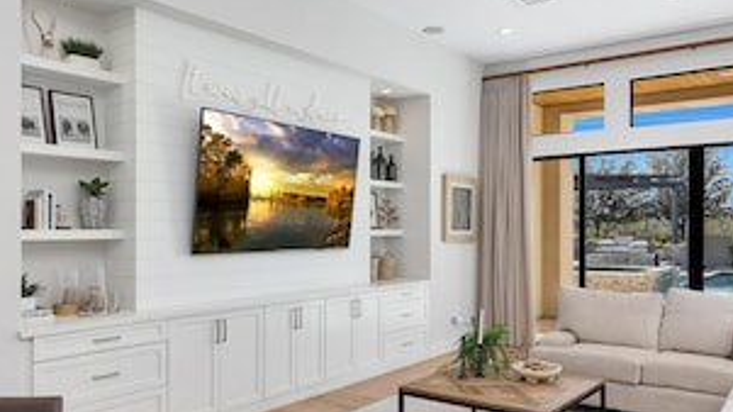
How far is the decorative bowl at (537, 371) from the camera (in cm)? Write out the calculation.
Edge pixels: (512, 367), (562, 371)
Actual span ≈ 29.6 cm
Span in the image = sqrt((562 - 512)^2 + (371 - 367)^2) = 50 px
Focal length ≈ 660 px
Depth = focal length * actual span / span in the image = 660 * 29.6 / 50 = 390.7 cm
